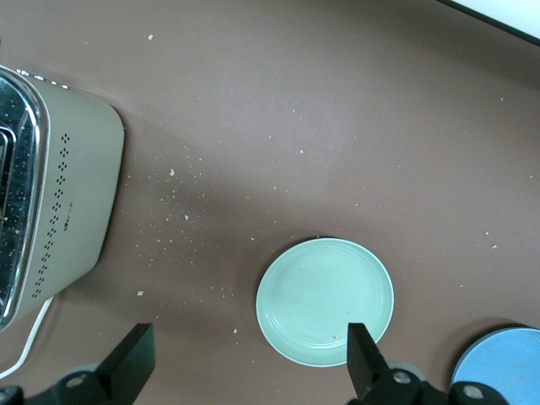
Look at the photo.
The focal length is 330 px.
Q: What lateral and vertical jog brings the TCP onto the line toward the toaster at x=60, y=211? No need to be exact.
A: left 20 cm, then up 4 cm
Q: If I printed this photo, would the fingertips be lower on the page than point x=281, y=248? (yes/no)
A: yes
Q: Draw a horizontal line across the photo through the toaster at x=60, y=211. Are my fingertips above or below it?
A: below
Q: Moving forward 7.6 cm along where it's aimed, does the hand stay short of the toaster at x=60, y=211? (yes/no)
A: yes
